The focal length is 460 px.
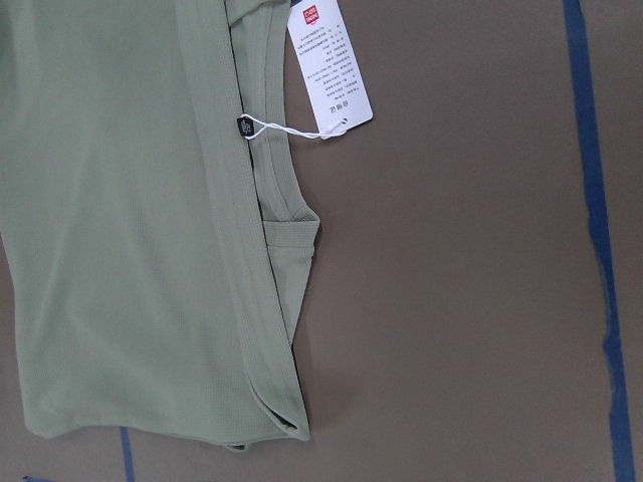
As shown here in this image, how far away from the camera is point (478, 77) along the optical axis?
0.283 metres

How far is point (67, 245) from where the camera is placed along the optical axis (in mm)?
435

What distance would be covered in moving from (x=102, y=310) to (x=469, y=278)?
32.1cm

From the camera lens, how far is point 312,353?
0.338 metres

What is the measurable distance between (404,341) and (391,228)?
7.6 centimetres

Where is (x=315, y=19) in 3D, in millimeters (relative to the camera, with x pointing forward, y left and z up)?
(325, 5, 154)

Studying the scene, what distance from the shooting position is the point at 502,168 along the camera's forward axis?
0.280 m

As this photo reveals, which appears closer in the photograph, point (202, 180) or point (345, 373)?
point (345, 373)

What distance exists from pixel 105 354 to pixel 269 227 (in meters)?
0.208

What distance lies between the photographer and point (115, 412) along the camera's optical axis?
420 mm

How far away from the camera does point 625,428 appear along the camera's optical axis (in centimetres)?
26.0

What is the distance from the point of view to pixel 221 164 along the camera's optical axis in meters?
0.356

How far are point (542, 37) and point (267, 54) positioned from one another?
183 millimetres

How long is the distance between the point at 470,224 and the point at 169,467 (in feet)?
1.058

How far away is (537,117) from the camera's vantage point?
27.2 cm

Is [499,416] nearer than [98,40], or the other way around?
[499,416]

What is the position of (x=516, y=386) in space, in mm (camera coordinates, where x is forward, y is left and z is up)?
(282, -118, -89)

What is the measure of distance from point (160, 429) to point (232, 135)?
256 mm

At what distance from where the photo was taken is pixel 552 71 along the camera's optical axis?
26.7cm

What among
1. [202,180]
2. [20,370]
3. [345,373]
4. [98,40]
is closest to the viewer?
[345,373]

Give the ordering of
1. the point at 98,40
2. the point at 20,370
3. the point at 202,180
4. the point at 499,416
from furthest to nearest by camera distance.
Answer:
the point at 20,370 → the point at 98,40 → the point at 202,180 → the point at 499,416

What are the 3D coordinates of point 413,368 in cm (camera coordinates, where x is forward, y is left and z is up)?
(30.8, -6.0, -8.5)

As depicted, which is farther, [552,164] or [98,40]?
[98,40]
